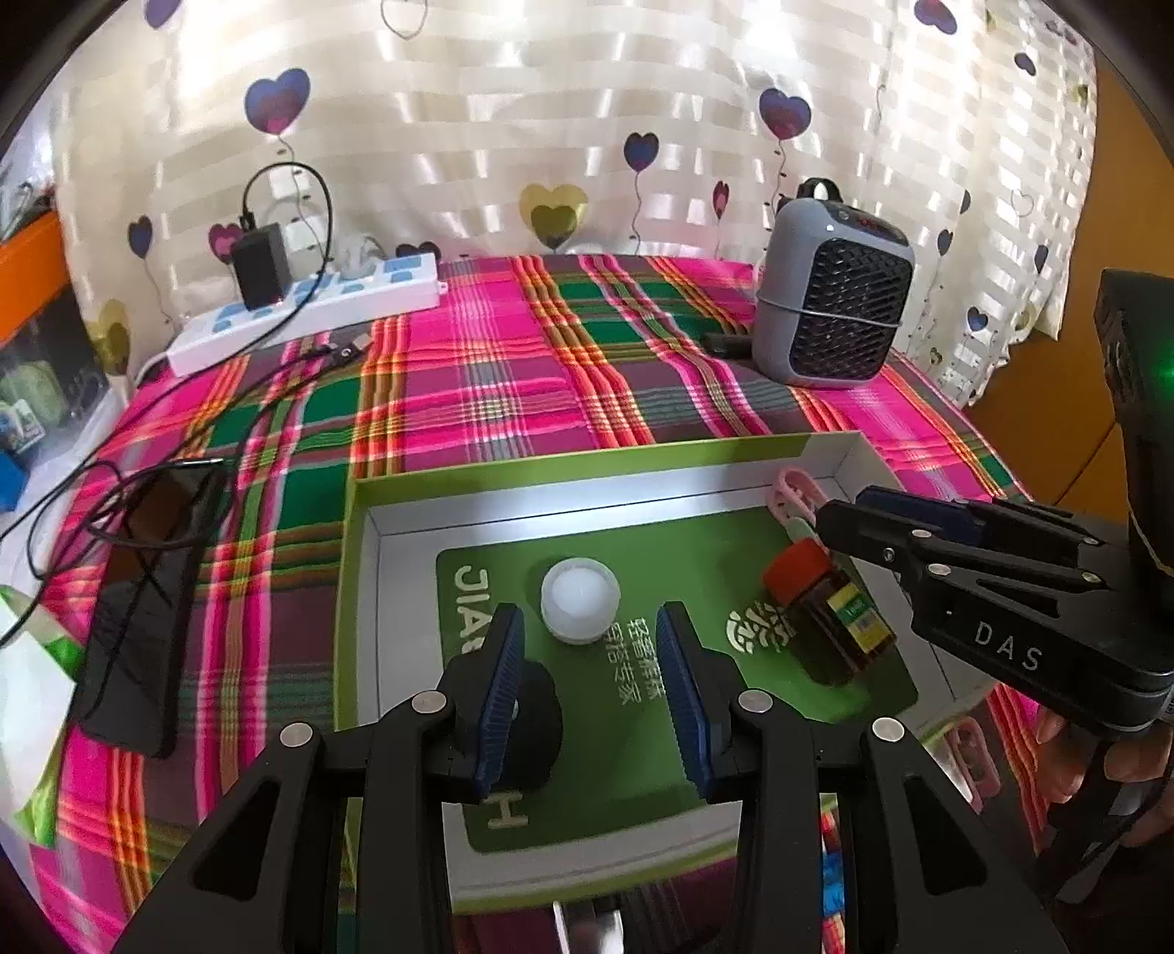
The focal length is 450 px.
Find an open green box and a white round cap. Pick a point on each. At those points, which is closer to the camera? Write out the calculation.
Open green box: at (588, 461), depth ≈ 17.5 cm
White round cap: at (580, 599), depth ≈ 15.0 cm
Depths: 15.0 < 17.5
Closer: white round cap
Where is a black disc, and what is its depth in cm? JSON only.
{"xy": [540, 727], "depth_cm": 12.6}
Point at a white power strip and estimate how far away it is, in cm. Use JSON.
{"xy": [309, 316], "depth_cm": 28.5}
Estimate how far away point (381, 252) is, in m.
0.361
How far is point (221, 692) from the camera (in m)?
0.124
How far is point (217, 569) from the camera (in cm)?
15.8
